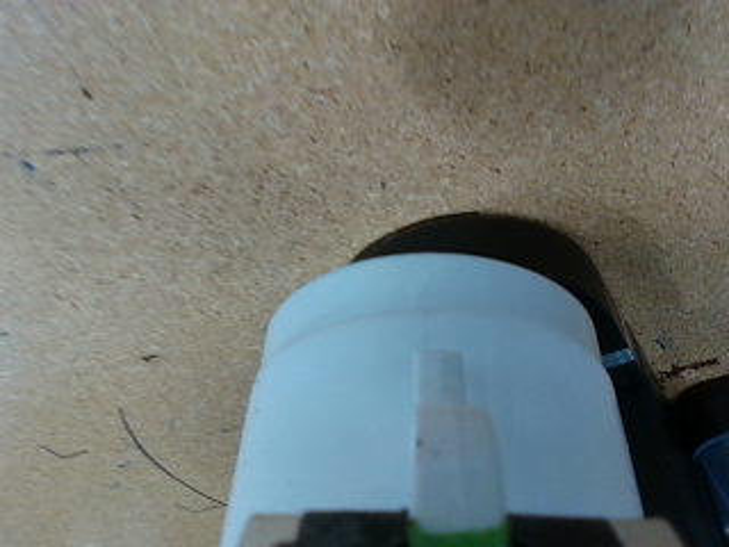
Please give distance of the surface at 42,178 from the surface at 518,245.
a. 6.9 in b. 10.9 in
a.
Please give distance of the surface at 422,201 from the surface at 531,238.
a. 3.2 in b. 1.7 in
b.
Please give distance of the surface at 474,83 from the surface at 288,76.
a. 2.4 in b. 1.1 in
a.
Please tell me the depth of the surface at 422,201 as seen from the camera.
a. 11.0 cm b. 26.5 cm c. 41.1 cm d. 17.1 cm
b.
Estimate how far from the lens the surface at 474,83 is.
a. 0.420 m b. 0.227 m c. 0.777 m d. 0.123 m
b.
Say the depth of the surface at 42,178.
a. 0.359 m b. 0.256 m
b.
